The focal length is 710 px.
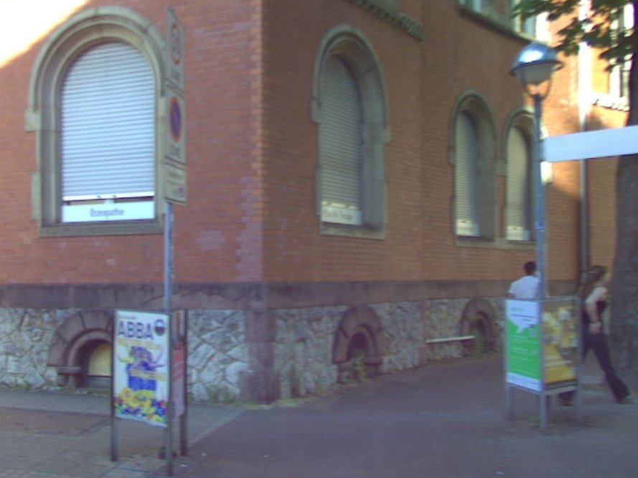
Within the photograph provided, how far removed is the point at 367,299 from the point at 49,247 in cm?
438

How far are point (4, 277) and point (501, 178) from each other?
9.70 metres

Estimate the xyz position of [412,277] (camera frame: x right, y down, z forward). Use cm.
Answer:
(139, 59, 1157)

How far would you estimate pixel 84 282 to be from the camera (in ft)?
28.4

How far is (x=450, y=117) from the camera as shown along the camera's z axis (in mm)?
13291

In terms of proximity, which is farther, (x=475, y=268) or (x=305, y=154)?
(x=475, y=268)

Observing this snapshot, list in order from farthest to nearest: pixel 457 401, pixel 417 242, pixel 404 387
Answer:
pixel 417 242 > pixel 404 387 > pixel 457 401

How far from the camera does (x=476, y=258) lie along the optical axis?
13828 mm

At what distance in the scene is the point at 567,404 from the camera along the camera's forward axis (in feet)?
25.6

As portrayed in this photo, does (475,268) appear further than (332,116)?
Yes

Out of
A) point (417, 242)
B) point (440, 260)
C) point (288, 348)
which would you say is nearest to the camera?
point (288, 348)

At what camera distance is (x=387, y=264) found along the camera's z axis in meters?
10.8

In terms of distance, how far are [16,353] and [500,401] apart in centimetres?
596

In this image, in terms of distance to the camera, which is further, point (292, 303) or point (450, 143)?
point (450, 143)

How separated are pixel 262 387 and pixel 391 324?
3147 millimetres

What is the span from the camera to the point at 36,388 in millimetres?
8619

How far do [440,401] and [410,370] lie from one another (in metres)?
2.30

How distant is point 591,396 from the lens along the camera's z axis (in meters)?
7.74

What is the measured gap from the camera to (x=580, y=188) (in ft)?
56.2

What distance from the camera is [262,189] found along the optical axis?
8268 mm

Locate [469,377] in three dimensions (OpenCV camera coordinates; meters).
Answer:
(2.08, 1.93, 10.79)

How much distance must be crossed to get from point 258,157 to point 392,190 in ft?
10.9

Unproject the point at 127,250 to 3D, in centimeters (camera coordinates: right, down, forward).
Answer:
(-232, 13, 854)
